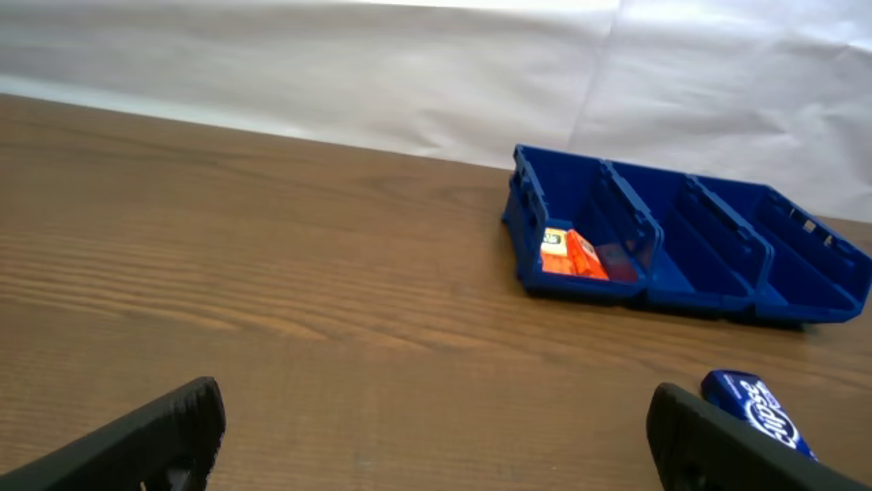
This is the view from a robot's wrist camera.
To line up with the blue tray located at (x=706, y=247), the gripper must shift right.
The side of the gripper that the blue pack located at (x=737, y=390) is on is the right.
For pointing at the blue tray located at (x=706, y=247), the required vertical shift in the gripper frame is down.
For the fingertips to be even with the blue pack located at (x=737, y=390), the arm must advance 16.9 cm.
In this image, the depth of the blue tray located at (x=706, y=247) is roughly 42.9 cm.
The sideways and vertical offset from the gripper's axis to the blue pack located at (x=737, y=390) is 20.5 cm right and 15.0 cm down.
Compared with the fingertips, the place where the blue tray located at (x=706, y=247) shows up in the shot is higher.
